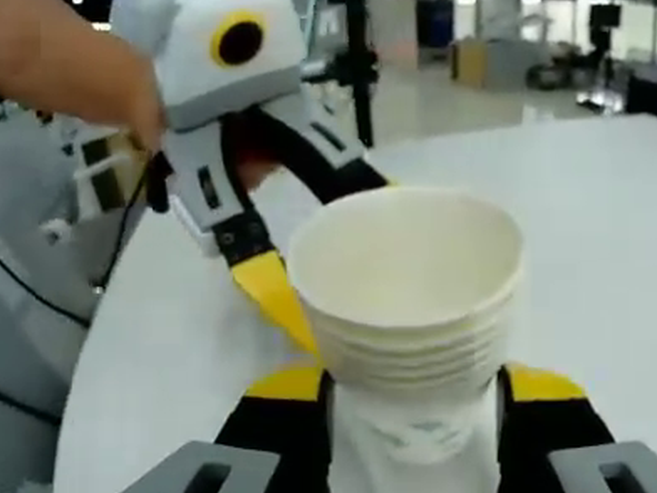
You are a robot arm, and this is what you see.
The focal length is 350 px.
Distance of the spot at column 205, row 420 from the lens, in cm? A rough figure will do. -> Roughly 21 centimeters.
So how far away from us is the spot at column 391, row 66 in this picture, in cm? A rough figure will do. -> Somewhere near 586 centimeters.
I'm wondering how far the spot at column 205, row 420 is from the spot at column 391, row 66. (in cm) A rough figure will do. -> 670 centimeters
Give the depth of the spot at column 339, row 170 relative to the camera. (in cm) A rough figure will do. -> It's roughly 18 centimeters from the lens.
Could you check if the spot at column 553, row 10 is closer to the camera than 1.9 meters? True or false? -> False
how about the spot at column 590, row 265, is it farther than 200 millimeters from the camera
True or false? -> True
